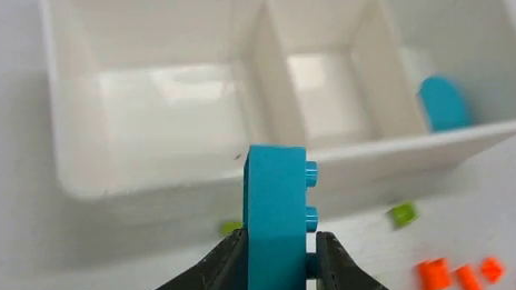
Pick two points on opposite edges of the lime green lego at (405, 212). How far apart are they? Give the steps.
Actual size ~ 2.1 cm
Edges: (391, 220), (415, 208)
Apparent size = sqrt((415 - 391)**2 + (220 - 208)**2) = 27 px
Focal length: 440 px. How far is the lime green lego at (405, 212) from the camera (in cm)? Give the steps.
Distance = focal length * actual size / apparent size = 440 * 2.1 / 27 = 34.2 cm
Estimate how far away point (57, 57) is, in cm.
22.8
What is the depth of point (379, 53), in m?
0.337
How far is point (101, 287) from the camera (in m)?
0.279
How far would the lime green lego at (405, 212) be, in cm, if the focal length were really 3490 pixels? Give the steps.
Distance = focal length * actual size / apparent size = 3490 * 2.1 / 27 = 271.4 cm
